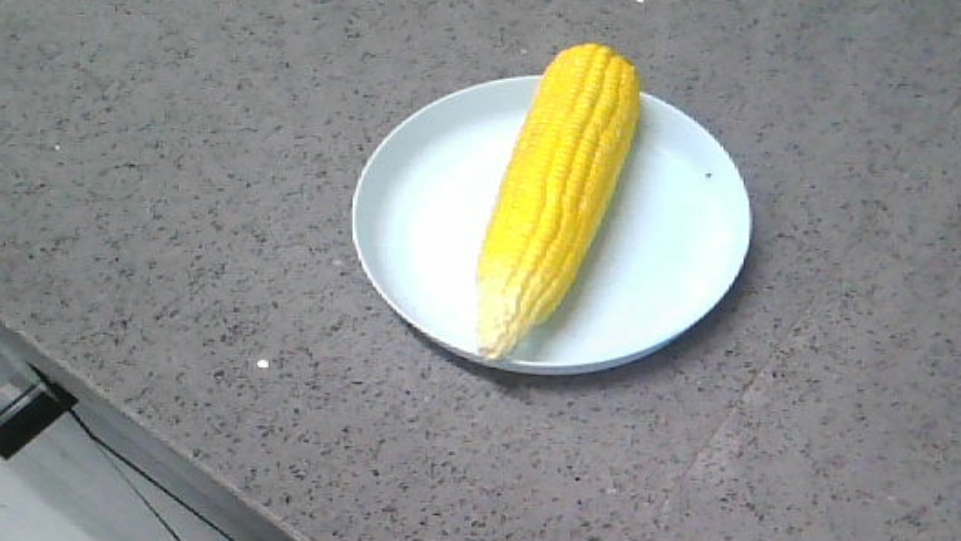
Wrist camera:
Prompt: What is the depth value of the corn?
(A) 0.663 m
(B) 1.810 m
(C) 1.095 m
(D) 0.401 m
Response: D

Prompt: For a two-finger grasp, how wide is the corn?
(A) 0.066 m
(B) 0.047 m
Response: B

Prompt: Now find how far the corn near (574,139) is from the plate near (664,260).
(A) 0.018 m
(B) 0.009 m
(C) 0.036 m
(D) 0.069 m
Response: D

